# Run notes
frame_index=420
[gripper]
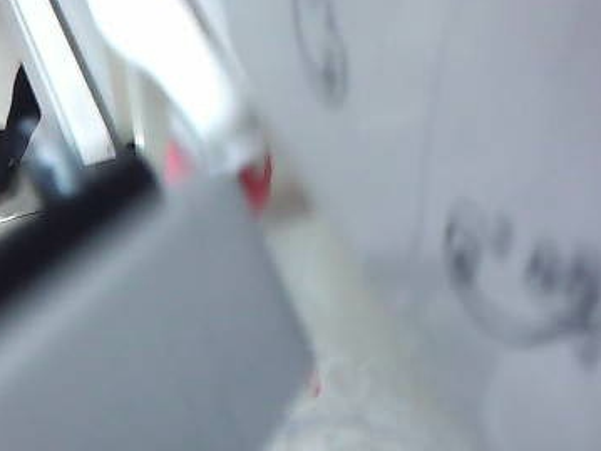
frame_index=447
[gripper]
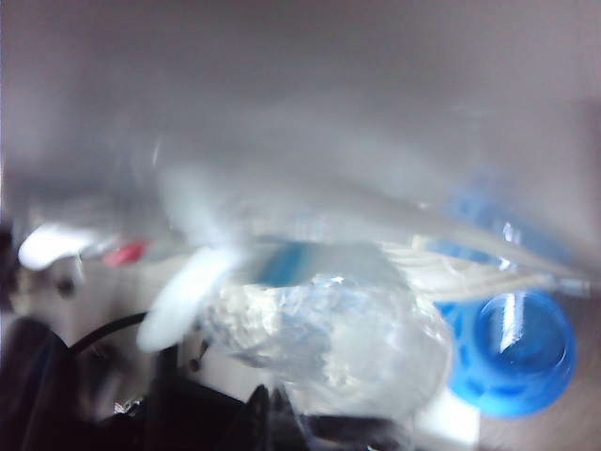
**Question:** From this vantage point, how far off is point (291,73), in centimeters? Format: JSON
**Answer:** {"answer_cm": 20.5}

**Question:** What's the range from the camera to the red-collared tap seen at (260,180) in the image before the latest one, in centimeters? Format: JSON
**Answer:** {"answer_cm": 17.1}

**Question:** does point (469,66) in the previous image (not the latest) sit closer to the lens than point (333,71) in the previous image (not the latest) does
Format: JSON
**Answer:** {"answer": true}

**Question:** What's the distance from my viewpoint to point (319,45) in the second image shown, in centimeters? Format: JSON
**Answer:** {"answer_cm": 19.8}

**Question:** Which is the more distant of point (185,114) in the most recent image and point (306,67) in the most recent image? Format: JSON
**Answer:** {"answer": "point (185,114) in the most recent image"}

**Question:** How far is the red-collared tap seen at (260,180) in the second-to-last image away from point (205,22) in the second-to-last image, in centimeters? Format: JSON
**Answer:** {"answer_cm": 3.6}

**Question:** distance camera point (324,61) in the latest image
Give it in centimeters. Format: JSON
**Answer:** {"answer_cm": 19.5}

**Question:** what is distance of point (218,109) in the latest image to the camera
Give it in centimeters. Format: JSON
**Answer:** {"answer_cm": 23.1}

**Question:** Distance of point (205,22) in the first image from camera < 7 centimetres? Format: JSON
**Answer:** {"answer": false}

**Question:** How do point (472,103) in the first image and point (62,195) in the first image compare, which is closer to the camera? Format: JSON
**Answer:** {"answer": "point (62,195) in the first image"}

